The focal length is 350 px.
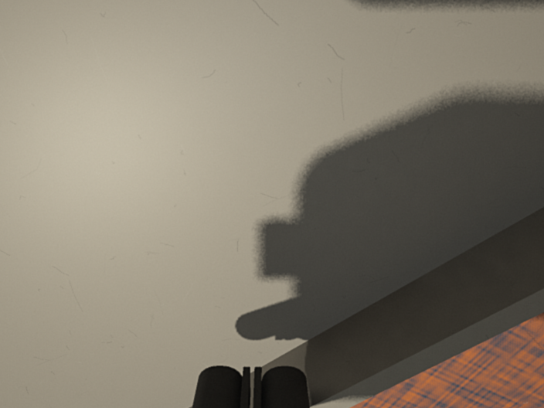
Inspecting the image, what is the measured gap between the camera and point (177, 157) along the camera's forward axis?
0.246 ft

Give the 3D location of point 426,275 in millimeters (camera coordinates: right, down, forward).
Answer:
(39, 18, 88)

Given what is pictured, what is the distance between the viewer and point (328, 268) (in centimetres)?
8.7

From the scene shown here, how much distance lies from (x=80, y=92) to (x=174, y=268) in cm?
4.4

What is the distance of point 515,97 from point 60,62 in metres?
0.090

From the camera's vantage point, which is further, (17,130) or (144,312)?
(144,312)

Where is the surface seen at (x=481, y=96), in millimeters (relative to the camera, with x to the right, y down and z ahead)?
(42, -22, 71)

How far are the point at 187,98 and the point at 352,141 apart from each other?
0.115 ft

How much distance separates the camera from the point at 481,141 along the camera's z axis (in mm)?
74

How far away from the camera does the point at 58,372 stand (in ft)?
0.331

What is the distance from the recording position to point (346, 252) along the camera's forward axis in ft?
0.280

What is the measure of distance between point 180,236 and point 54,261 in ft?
0.105

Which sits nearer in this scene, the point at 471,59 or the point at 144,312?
the point at 471,59

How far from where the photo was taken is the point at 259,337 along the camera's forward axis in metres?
0.096

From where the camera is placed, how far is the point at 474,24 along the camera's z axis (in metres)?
0.065

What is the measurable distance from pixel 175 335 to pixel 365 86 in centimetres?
7.9

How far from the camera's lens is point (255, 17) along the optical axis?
6.4 cm

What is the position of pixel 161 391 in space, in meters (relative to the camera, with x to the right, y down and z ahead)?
(-0.033, 0.056, 0.105)

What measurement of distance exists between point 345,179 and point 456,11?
0.122ft

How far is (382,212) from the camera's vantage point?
0.081m
